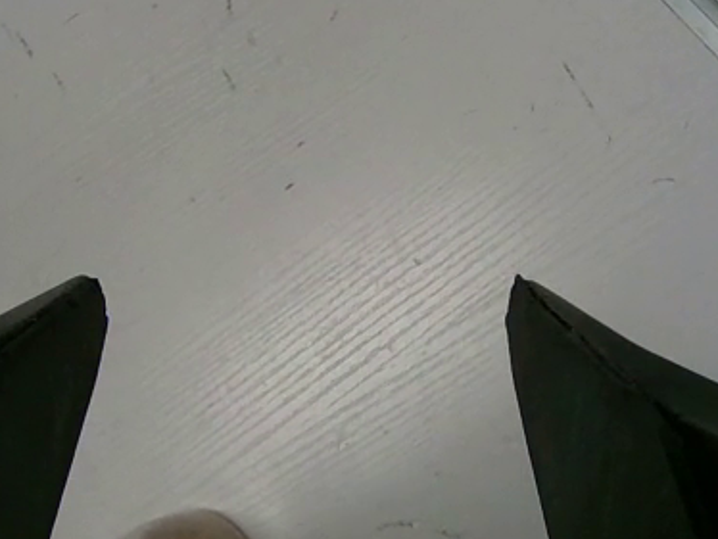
Operator: What's the camera-distance offset of point (85, 114) beyond point (252, 528)?
[1] 5.8 cm
[2] 3.8 cm
[3] 2.5 cm
Robot: 1
Operator: What's the distance to point (287, 137) from the camera position?
[1] 17.5 cm
[2] 8.3 cm
[3] 36.9 cm
Robot: 3
Operator: camera to point (695, 210) distance pls
[1] 20.2 cm
[2] 12.8 cm
[3] 31.9 cm
Robot: 3
Operator: Could you estimate how far point (515, 422) is from the camera?
[1] 8.4 cm
[2] 16.4 cm
[3] 32.2 cm
Robot: 3
Operator: Point (601, 267) — depth?
[1] 15.3 cm
[2] 7.2 cm
[3] 32.4 cm
[4] 68.5 cm
Robot: 3
